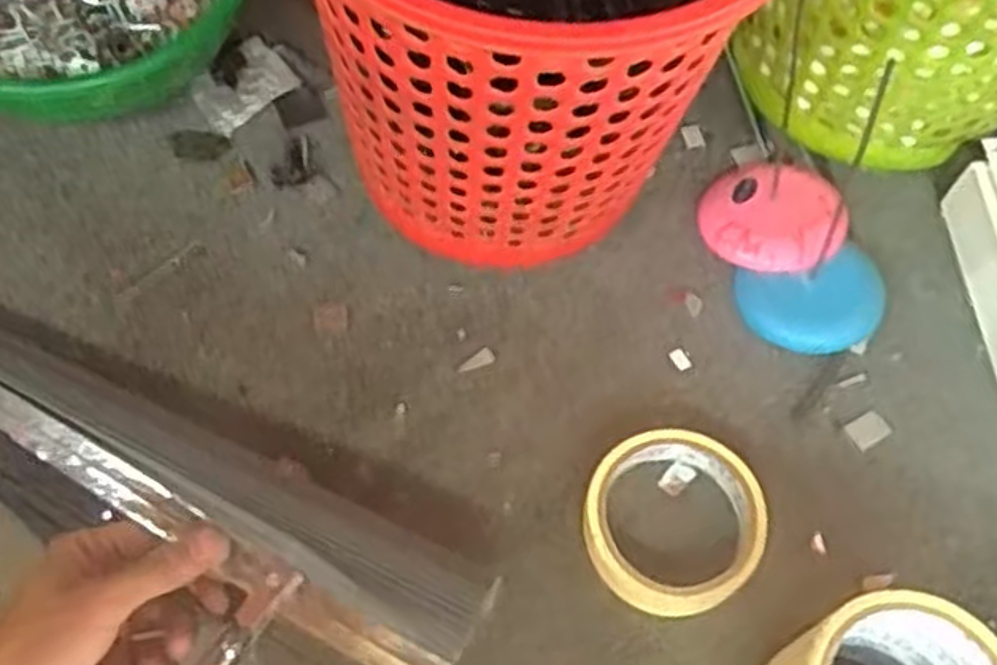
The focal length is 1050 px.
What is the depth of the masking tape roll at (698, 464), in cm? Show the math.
Edges: (675, 427), (675, 619)
Real size ≈ 10.2 cm
Apparent size = 619 − 427 = 192 px
Distance from the camera = focal length × real size ÷ apparent size = 1050 × 10.2 ÷ 192 = 55.8 cm
